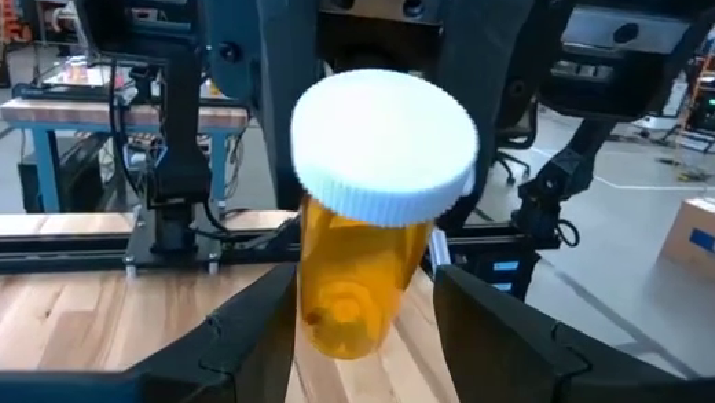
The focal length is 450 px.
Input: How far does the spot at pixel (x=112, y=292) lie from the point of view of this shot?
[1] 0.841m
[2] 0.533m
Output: [2] 0.533m
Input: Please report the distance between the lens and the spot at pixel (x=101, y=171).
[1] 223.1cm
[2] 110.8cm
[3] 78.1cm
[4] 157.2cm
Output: [1] 223.1cm
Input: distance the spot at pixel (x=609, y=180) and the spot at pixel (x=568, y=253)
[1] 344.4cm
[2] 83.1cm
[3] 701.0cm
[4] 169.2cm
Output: [4] 169.2cm
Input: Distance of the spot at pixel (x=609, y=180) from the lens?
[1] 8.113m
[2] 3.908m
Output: [2] 3.908m
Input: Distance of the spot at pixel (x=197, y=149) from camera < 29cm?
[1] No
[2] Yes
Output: [1] No
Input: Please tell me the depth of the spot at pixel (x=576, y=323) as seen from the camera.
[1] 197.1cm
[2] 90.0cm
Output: [1] 197.1cm
